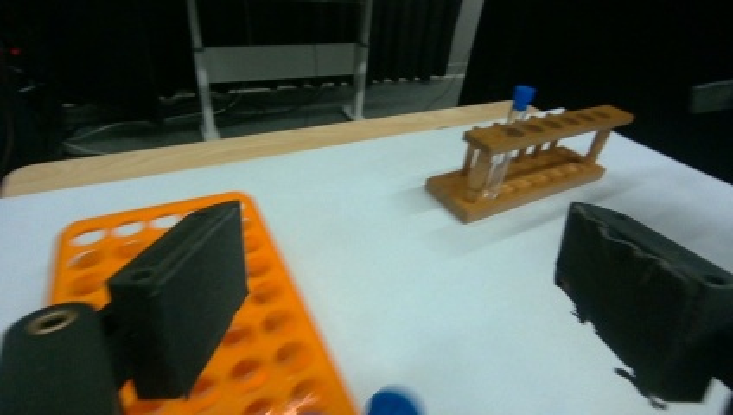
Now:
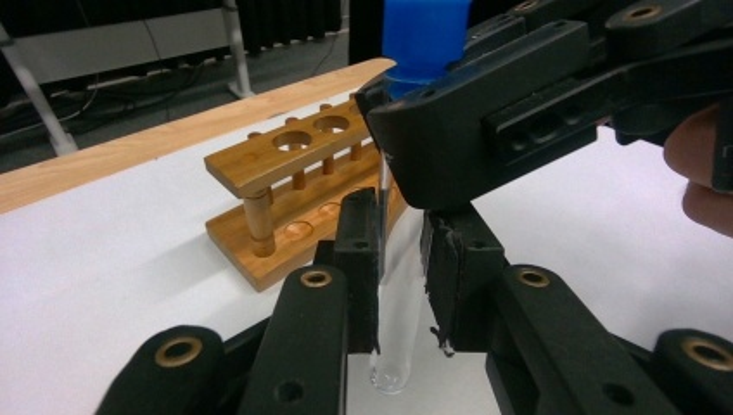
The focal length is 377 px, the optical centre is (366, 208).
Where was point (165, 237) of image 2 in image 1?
[396, 184]
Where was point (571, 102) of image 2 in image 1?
moved
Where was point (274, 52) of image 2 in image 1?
[383, 86]
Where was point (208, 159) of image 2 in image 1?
[468, 132]
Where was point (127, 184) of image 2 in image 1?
[361, 150]
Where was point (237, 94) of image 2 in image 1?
[349, 116]
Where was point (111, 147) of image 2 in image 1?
[333, 128]
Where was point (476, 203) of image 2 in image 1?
[606, 207]
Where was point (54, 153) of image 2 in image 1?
[201, 138]
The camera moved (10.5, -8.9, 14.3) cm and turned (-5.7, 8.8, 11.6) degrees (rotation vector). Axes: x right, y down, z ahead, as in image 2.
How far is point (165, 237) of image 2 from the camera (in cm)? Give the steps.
In image 1: (396, 184)
Lens distortion: small
Without the rotation = (396, 184) rotated by (5.7, -8.8, -11.6) degrees = (329, 146)
Shift in x = 329 − 165 = 164 px
Pixels from centre = 329 − 366 = -37 px
Depth = (focal length × move right − pixels from centre × move ahead) / shift = (377 × 10.5 − (-37) × 14.3) / 164 = (3958.5 − (-529.1)) / 164 = 4487.6 / 164 = 27.4 cm
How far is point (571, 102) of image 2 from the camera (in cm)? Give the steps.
In image 1: it moved, so can't triangulate
Depth by eye ≈ 6.7 cm
